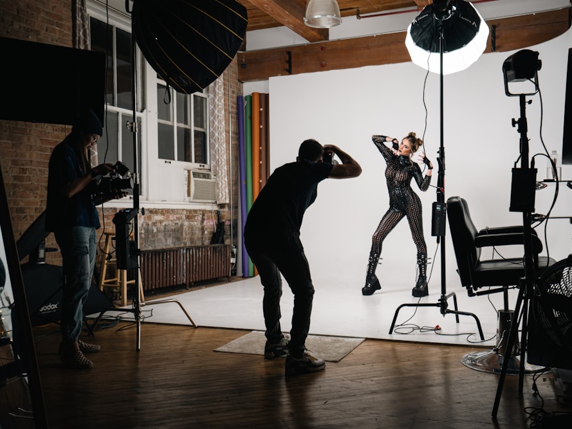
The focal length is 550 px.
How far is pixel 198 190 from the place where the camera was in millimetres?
7358

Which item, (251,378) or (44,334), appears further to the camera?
(44,334)

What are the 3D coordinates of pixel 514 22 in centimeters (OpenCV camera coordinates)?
(280, -235, 665)

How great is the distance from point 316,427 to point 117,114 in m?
4.92

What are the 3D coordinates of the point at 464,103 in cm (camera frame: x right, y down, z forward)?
(222, -138, 677)

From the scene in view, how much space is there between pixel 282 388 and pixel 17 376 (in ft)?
4.32

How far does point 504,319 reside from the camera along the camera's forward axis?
311cm

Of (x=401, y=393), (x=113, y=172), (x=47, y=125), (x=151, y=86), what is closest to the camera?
(x=401, y=393)

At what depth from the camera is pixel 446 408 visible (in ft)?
7.95

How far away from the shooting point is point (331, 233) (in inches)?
298

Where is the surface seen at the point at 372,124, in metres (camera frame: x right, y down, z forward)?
(1.16, -1.20, 7.28)

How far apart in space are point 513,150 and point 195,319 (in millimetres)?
4341

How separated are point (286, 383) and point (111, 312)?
8.77 feet

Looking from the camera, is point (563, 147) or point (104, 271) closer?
point (563, 147)

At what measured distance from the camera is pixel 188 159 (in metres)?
7.50

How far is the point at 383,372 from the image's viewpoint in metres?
3.03

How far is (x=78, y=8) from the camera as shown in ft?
17.6

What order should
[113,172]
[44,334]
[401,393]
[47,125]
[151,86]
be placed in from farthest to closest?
[151,86] → [47,125] → [44,334] → [113,172] → [401,393]

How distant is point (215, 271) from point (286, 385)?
14.8ft

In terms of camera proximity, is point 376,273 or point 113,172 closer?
point 113,172

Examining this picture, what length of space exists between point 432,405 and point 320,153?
1.50 meters

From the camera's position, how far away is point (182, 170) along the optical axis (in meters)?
7.21

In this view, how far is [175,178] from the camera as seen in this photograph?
706 centimetres
